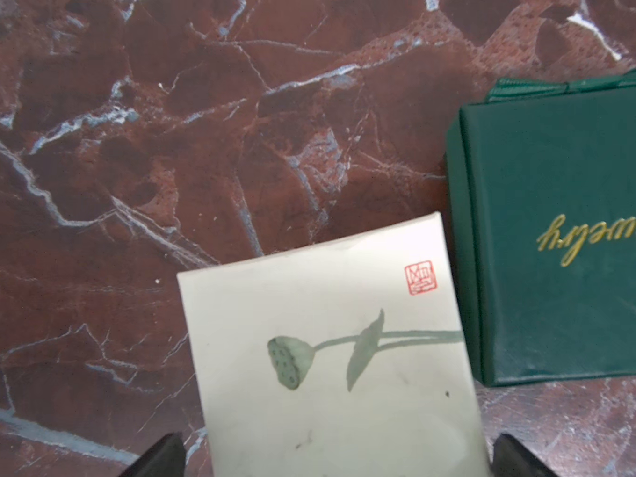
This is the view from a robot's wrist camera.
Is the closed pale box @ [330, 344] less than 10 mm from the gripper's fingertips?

no

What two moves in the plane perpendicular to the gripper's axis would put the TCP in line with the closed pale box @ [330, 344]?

3 mm left and 27 mm up

